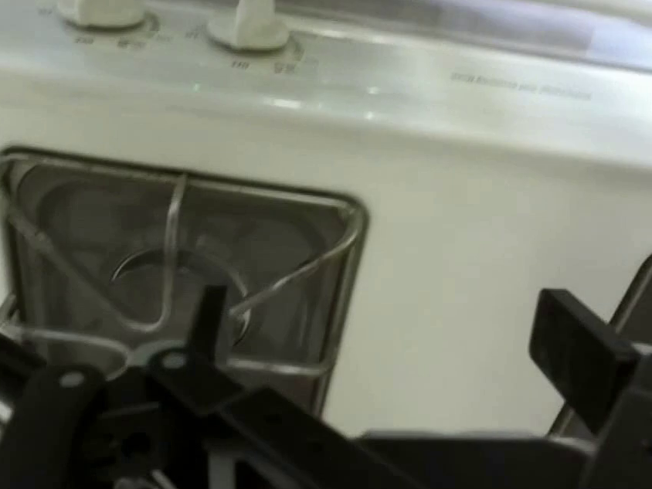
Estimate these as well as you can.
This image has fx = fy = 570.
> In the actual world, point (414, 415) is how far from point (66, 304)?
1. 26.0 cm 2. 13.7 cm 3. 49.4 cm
1
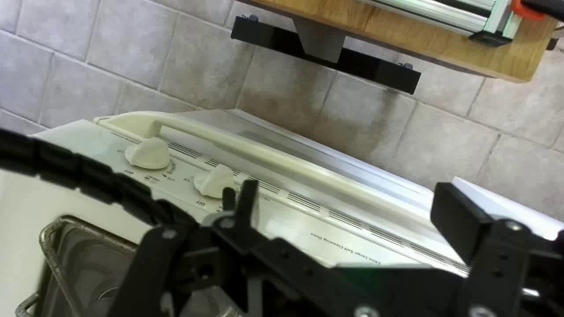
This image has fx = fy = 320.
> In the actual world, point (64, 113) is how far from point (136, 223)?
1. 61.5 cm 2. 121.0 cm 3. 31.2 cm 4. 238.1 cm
2
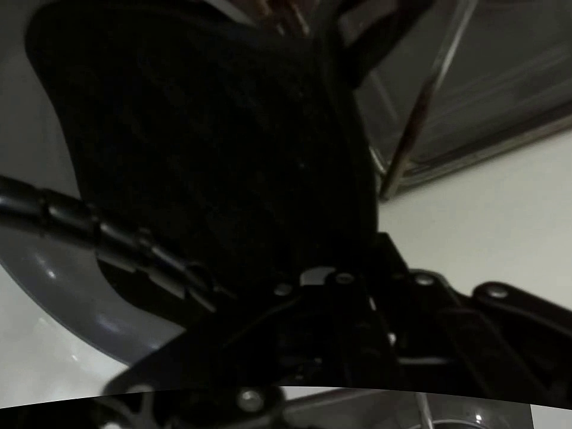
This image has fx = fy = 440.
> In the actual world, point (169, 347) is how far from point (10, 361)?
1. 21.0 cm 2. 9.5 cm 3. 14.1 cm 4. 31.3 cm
4
